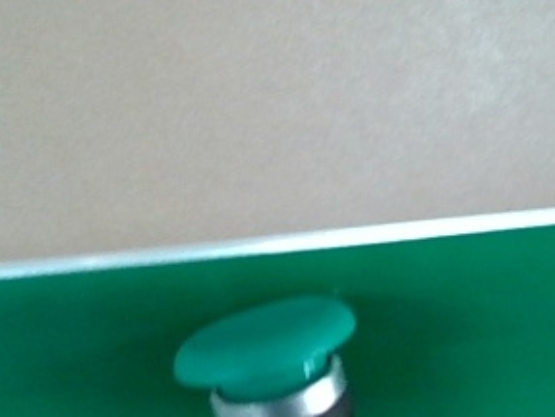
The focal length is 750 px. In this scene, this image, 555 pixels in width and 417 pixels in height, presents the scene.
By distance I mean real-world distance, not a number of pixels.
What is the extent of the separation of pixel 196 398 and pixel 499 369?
0.07m

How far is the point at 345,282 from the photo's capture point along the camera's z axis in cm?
17.5

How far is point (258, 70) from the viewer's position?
246 millimetres

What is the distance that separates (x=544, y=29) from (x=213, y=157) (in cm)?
11.5

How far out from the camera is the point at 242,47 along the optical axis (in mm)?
246

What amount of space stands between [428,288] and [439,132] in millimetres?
83

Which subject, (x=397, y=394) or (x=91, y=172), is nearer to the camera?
(x=397, y=394)

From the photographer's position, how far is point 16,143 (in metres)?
0.25

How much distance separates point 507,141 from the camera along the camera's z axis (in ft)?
0.79

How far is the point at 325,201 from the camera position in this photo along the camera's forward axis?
0.25 meters

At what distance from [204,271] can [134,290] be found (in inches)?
0.67

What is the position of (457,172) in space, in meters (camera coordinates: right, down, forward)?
(0.059, -0.012, 0.241)

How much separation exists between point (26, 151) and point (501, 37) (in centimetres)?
16.0

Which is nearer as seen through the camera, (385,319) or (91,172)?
(385,319)

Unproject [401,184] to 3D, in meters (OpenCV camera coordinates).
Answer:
(0.041, -0.008, 0.243)

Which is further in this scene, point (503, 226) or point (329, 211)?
point (329, 211)

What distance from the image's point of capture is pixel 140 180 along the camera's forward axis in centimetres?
25.1

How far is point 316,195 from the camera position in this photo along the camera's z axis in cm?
24.6

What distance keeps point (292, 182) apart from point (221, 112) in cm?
3.2

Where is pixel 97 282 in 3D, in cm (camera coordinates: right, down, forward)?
(-4.2, 1.7, 17.9)

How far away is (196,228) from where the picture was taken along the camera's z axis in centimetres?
25.0
